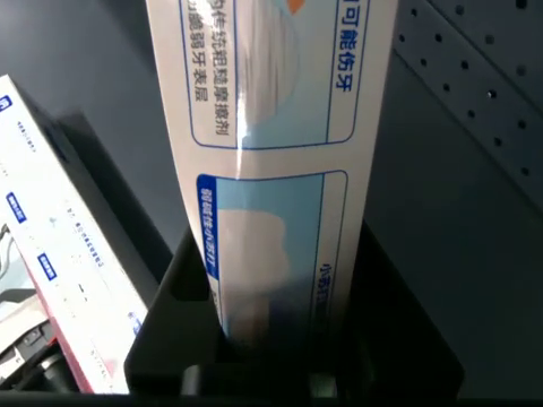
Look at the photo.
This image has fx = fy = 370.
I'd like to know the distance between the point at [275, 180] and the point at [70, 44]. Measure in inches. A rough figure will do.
approximately 12 inches
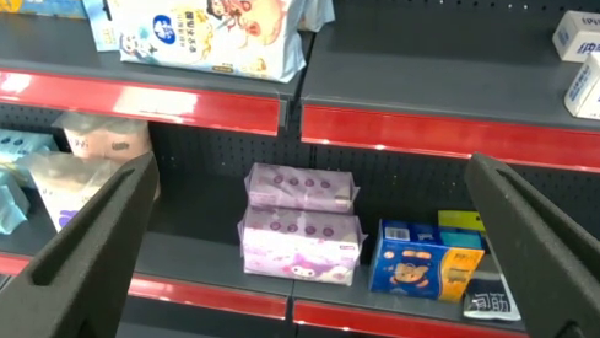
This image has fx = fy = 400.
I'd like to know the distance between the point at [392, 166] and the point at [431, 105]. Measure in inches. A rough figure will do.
approximately 17 inches
